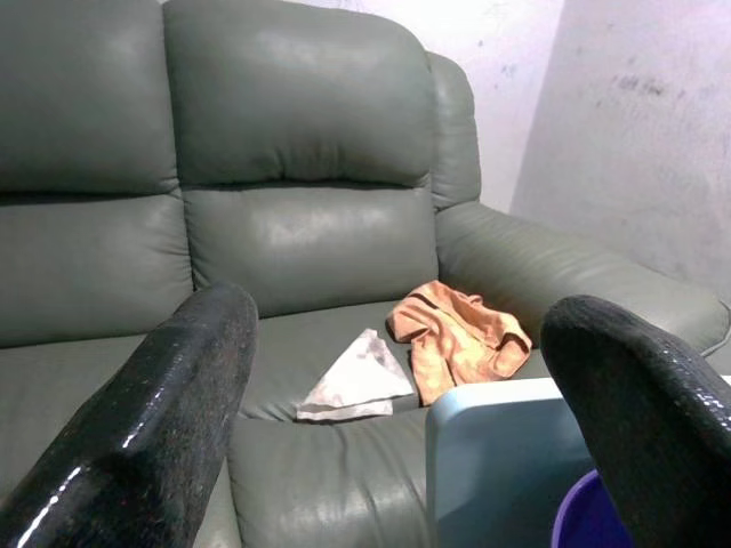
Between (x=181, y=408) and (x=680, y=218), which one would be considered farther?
(x=680, y=218)

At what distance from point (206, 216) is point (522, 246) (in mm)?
630

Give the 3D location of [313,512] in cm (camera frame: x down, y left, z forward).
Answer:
(27.0, 6.5, 52.1)

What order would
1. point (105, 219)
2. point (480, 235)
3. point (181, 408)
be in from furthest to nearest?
point (480, 235) → point (105, 219) → point (181, 408)

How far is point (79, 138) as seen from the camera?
0.80 m

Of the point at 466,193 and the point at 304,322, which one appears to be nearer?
the point at 304,322

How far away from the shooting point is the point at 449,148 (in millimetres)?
1102

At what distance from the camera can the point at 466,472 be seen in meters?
0.42

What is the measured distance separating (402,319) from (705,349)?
19.09 inches

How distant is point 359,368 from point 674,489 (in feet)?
2.34

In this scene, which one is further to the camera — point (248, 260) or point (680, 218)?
point (680, 218)

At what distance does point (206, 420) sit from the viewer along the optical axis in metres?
0.07

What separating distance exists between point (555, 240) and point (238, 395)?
37.58 inches

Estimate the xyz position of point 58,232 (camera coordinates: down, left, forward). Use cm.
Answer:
(-7.4, 55.5, 81.4)

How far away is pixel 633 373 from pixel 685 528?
0.84 inches

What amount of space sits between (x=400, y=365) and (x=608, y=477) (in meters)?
0.72

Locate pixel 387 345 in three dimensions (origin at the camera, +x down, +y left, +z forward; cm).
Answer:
(12.9, -3.0, 83.6)

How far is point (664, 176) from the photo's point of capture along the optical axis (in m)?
1.14

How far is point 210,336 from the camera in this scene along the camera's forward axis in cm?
7.5

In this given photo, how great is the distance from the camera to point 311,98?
0.88 metres

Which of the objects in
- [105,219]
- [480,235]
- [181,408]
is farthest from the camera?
[480,235]

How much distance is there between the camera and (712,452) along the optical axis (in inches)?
2.32

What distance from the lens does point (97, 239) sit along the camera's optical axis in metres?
0.82
